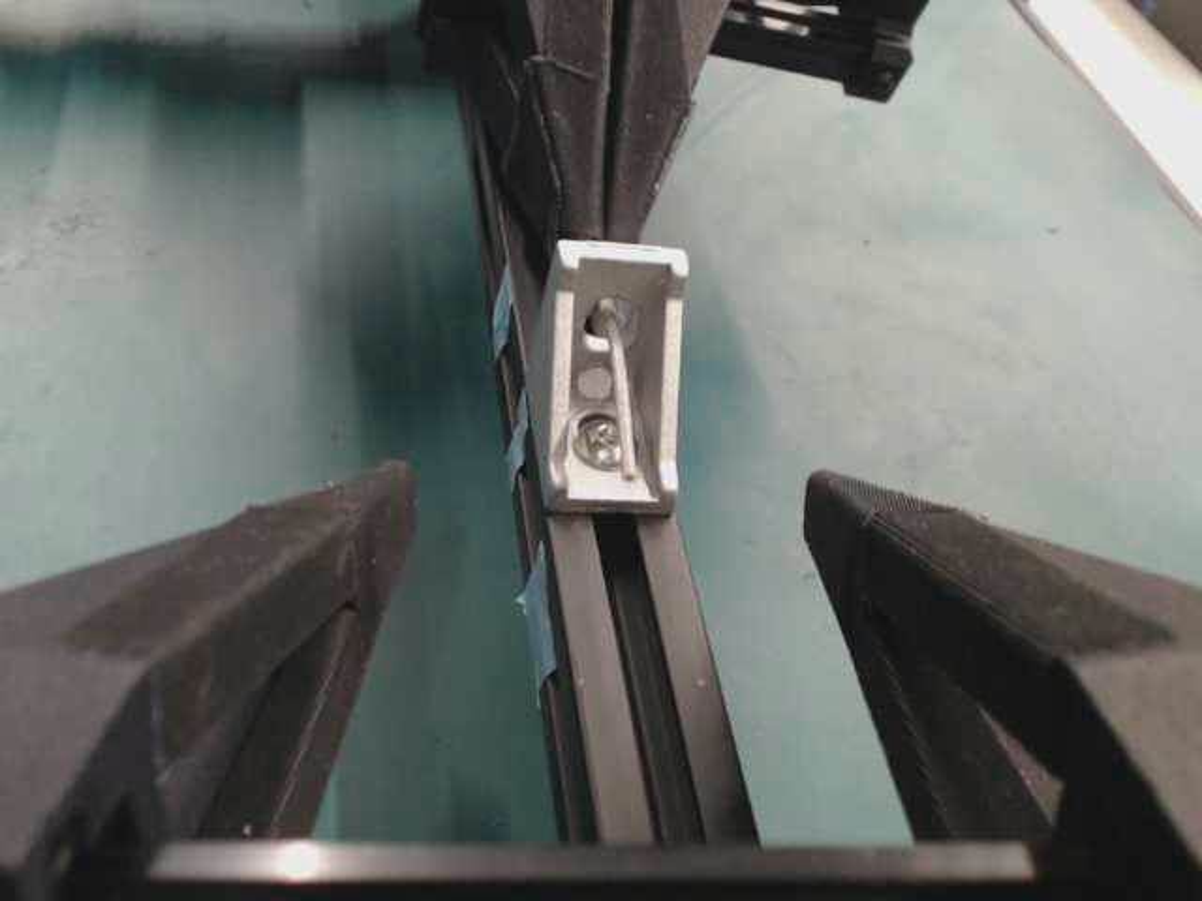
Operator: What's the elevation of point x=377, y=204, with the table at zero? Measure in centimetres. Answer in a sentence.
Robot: Its height is 0.0 cm.
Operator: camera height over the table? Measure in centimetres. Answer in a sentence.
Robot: It's 16.1 cm up.
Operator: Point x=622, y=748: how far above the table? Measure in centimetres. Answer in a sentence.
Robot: It's 3.5 cm up.
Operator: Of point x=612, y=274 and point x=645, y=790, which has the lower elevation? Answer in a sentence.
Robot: It's point x=645, y=790.
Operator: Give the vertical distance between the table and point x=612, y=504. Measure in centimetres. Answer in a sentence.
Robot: Its height is 3.8 cm.
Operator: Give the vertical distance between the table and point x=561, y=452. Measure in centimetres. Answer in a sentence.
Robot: Its height is 4.0 cm.
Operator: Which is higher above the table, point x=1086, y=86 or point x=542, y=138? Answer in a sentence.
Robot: It's point x=542, y=138.
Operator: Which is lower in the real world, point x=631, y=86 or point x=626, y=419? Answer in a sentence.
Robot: It's point x=626, y=419.
